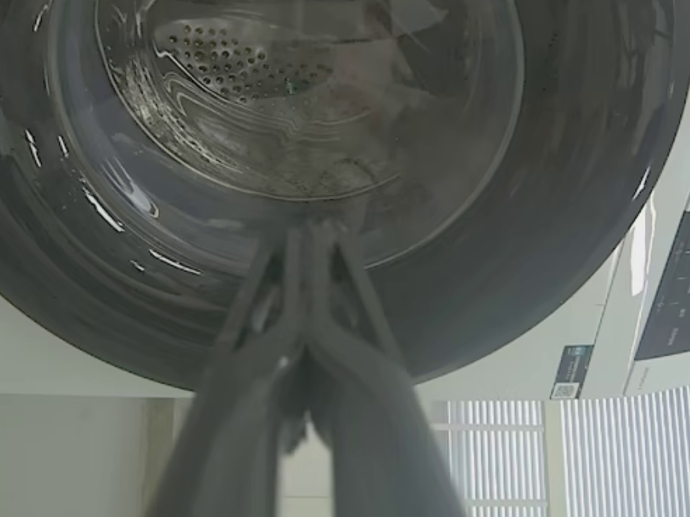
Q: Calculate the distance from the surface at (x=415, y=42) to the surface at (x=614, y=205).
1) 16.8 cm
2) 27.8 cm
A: 1)
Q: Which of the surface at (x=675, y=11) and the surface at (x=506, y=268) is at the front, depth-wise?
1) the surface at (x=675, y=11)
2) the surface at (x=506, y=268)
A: 1)
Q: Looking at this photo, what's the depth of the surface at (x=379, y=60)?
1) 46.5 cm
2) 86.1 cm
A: 1)
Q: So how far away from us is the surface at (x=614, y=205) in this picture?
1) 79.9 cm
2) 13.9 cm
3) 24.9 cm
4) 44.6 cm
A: 4)
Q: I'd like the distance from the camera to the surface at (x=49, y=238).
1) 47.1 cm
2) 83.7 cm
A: 1)
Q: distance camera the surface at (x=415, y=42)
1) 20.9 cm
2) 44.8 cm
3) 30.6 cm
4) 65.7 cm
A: 2)
